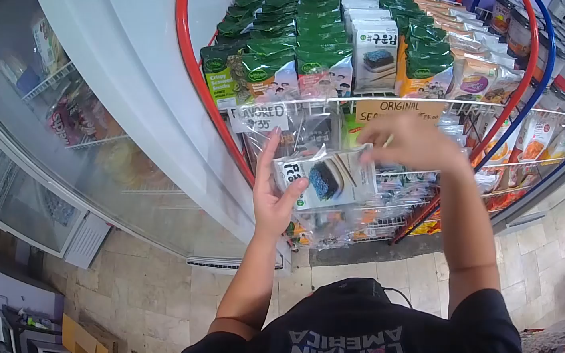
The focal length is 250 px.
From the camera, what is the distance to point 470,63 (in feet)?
0.943

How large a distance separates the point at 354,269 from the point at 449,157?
132.9cm

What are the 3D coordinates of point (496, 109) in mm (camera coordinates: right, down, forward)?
(490, -153, 390)

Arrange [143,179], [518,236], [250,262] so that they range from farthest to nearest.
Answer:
[518,236] > [143,179] > [250,262]

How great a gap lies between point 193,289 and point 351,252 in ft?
3.501

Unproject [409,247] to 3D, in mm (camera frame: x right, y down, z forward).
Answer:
(792, 457, 1362)

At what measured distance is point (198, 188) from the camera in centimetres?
40.2

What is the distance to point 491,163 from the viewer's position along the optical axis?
1.880 feet

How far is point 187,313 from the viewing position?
1.364m

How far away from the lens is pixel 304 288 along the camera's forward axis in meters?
1.379

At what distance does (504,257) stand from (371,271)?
109.9cm

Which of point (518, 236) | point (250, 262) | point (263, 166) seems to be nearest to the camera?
point (263, 166)

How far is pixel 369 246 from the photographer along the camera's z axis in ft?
4.752

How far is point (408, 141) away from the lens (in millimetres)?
247

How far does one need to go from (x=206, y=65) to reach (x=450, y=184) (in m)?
0.424

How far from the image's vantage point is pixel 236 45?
37.5cm

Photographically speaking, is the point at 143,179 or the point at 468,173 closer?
the point at 468,173

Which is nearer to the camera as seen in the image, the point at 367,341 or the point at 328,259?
the point at 367,341

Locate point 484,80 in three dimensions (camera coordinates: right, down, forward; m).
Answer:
(0.362, -0.174, 0.307)

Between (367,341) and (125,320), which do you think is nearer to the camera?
(367,341)

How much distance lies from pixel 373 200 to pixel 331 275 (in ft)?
2.464

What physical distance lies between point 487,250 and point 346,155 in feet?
0.885

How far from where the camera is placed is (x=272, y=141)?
345 mm
